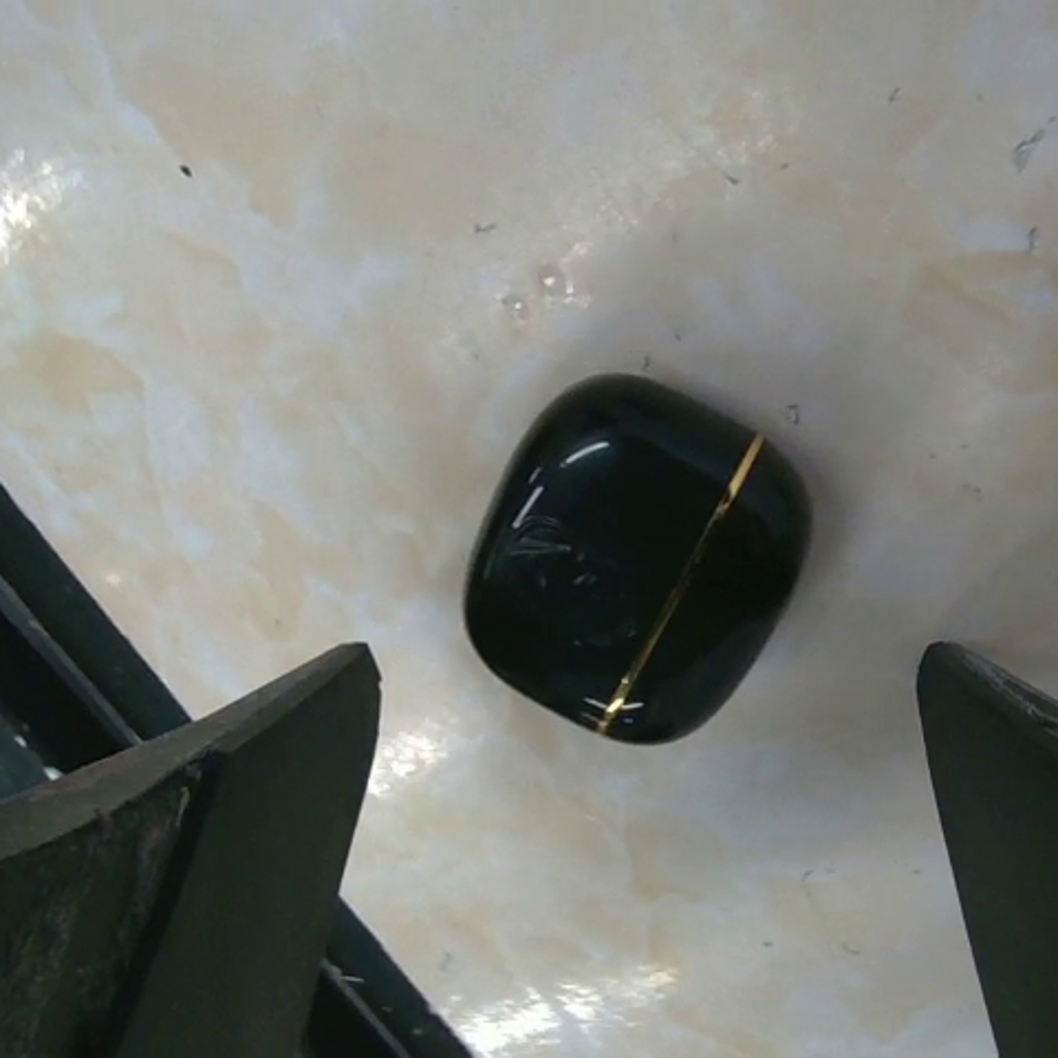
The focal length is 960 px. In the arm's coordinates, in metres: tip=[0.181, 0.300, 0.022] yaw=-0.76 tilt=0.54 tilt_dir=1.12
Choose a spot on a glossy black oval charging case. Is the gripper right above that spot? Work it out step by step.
Glossy black oval charging case: at (642, 541)
Spot straight below the gripper: (647, 666)
Offset right in the image ≈ 0.001 m
Offset up in the image ≈ 0.025 m
Image right, in the arm's axes = (cos(yaw), sin(yaw)) = (cos(-0.76), sin(-0.76)) = (0.725, -0.689)
Image up, in the arm's axes = (-sin(yaw), cos(yaw)) = (0.689, 0.725)
Move = offset right * image right + offset up * image up = 0.001 * (0.725, -0.689) + 0.025 * (0.689, 0.725) = (0.018, 0.017) m
Goal = tip + move = (0.181, 0.300) + (0.018, 0.017) = (0.199, 0.317) m
Distance to move = sqrt(0.018^2 + 0.017^2) = 0.025 m
Lined up (within 0.02 m)? 0.025 >= 0.02, so no
